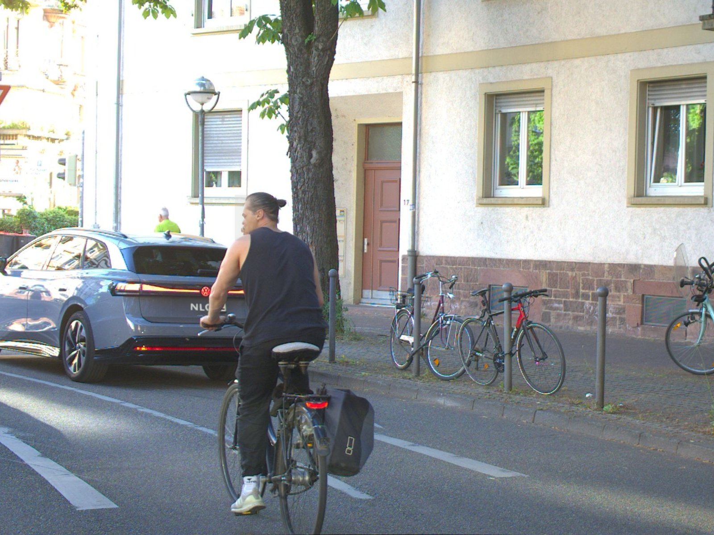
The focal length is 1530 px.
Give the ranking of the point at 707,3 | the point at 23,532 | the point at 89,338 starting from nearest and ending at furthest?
the point at 23,532 < the point at 89,338 < the point at 707,3

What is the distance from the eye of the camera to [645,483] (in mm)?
9751

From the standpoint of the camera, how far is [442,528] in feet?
26.4

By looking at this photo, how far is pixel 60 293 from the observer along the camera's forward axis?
15.9 m

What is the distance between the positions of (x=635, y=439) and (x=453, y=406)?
281cm

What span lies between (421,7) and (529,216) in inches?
159

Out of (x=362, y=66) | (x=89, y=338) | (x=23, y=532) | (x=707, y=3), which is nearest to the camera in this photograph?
(x=23, y=532)

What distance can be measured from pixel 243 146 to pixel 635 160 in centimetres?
883

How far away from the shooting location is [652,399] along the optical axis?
13.8 m

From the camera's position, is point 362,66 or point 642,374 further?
point 362,66

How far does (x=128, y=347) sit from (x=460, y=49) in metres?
10.1

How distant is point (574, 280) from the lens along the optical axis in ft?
69.3

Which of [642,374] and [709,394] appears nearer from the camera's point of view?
[709,394]

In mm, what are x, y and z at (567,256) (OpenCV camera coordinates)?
(2956, -158, 21406)

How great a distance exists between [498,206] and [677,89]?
11.8 ft

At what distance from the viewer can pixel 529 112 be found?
22337 mm

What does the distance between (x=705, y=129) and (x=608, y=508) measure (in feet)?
39.6

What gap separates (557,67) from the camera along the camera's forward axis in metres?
21.6

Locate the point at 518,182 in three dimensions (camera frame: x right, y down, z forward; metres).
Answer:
(2.41, -1.27, 22.84)

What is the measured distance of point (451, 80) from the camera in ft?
76.5

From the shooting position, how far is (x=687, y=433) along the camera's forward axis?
11725 mm

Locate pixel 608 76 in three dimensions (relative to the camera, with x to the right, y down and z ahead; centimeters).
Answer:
(341, -259, 2073)

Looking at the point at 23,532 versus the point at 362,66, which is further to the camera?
the point at 362,66
